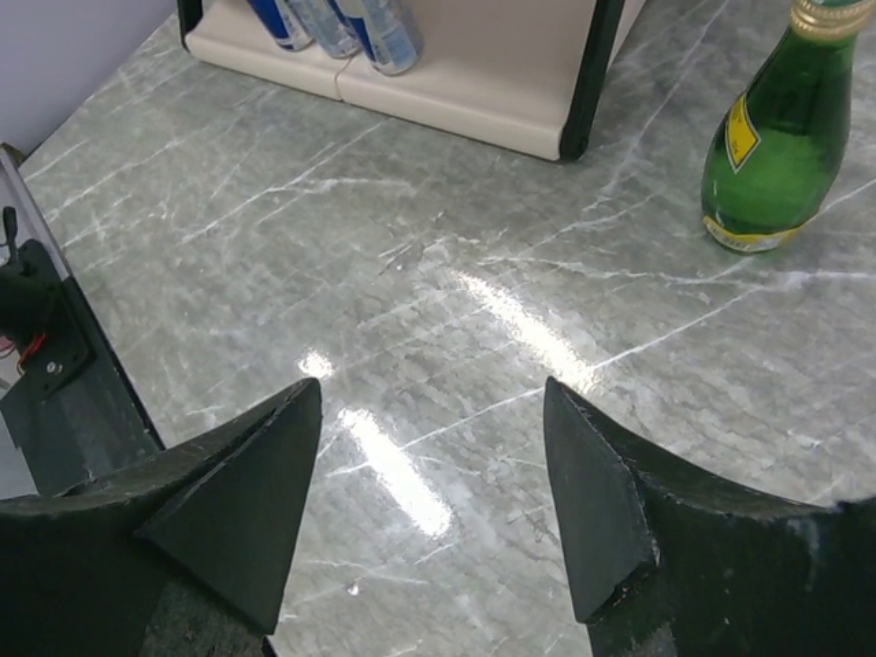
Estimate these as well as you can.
Query: What's the z-distance of the yellow Perrier label located at (741, 137) from the camera?
Result: Approx. 27 centimetres
Query: How far is the gold cap from the end of the gripper fingers?
Result: Approx. 21 centimetres
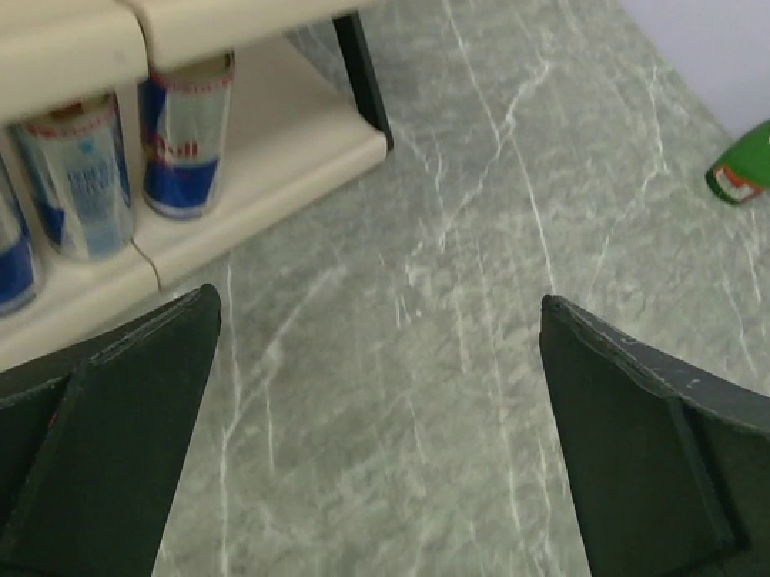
Query: What's the z-distance of the blue-silver can located at (70, 148) from the camera?
Result: Approx. 27 centimetres
